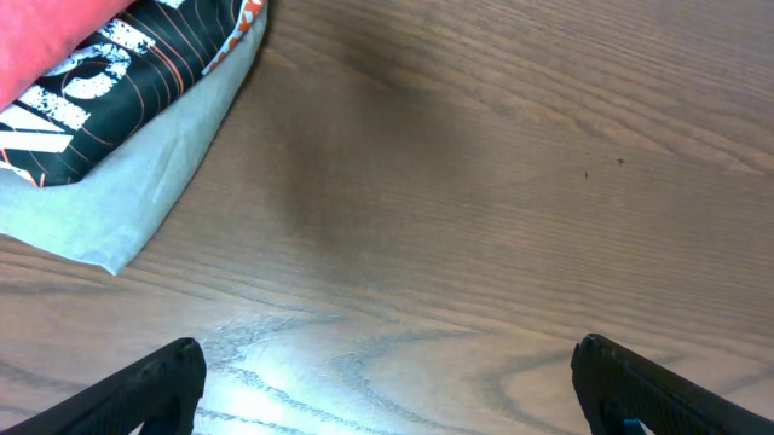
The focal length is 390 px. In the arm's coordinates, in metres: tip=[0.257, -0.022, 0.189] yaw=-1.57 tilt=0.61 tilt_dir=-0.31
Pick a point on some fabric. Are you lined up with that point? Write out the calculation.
Fabric: at (90, 221)
Going straight down, the gripper lands at: (331, 295)
Offset right in the picture ≈ -0.151 m
Offset up in the picture ≈ 0.046 m
Picture right, in the arm's axes = (cos(yaw), sin(yaw)) = (cos(-1.57), sin(-1.57)) = (0.001, -1.000)
Picture up, in the arm's axes = (-sin(yaw), cos(yaw)) = (1.000, 0.001)
Move = offset right × picture right + offset up × picture up = -0.151 × (0.001, -1.000) + 0.046 × (1.000, 0.001) = (0.046, 0.151) m
New position = tip + move = (0.257, -0.022) + (0.046, 0.151) = (0.303, 0.129) m
Distance to move = √(0.046² + 0.151²) = 0.158 m
Lined up (within 0.02 m)? 0.158 ≥ 0.02, so no
